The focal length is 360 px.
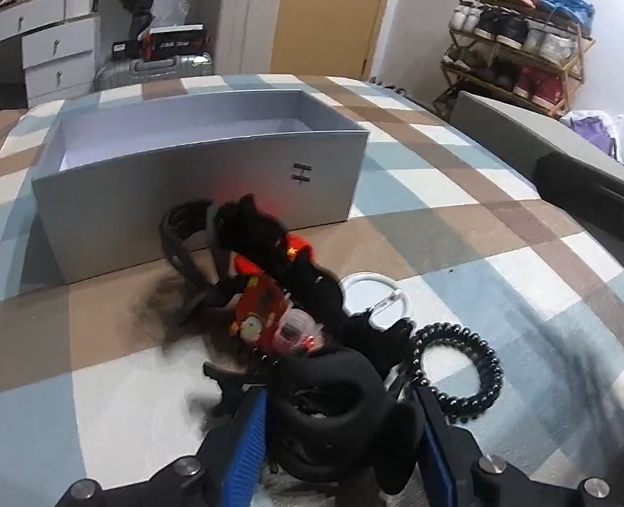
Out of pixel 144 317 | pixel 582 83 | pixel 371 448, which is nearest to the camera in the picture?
pixel 371 448

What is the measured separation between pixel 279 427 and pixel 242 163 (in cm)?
12.7

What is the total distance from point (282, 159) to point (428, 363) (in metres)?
0.13

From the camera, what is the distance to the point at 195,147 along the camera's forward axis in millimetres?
161

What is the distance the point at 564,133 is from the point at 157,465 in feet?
2.43

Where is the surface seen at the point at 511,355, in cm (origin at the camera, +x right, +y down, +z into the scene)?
(10.7, 5.2, 16.8)

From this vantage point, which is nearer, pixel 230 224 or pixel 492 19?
pixel 230 224

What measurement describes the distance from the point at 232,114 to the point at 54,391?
212 mm

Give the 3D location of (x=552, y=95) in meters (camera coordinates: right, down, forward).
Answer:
(0.934, -0.681, 1.133)

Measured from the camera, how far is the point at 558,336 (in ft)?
0.61

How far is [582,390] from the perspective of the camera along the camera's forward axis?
15.4cm

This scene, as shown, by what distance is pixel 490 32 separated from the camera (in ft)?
3.98

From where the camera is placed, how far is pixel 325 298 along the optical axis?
13.0 cm

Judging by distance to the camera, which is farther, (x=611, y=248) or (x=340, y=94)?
(x=340, y=94)

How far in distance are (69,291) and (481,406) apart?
8.34 inches

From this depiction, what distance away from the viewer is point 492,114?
48.4 cm

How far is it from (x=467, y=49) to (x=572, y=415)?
181.6 centimetres

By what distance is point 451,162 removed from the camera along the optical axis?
37.0 centimetres

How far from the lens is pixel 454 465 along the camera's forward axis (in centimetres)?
6.8

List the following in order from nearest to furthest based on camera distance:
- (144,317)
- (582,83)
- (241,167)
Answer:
(144,317) → (241,167) → (582,83)

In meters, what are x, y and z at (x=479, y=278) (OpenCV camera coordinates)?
(0.107, 0.014, 0.216)

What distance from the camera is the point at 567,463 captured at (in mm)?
118

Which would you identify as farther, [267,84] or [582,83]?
[582,83]
